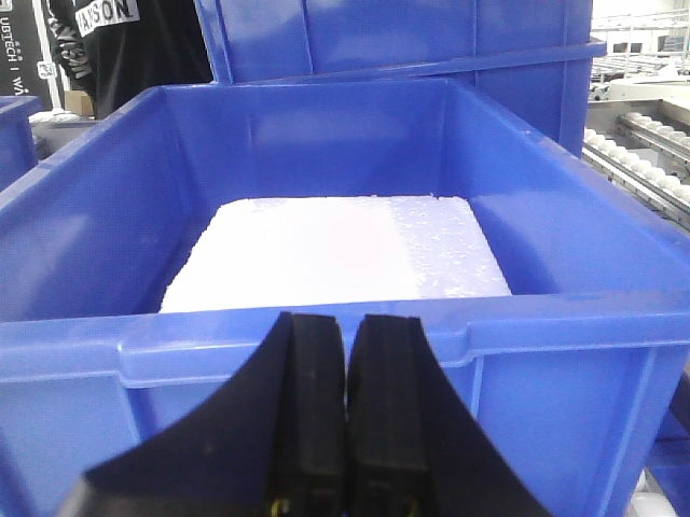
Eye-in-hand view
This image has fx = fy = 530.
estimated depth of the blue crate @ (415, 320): 0.111 meters
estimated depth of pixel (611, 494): 0.256 meters
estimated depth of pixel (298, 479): 0.073 meters
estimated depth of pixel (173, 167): 0.596 meters
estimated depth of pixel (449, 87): 0.600 meters
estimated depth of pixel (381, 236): 0.458 meters
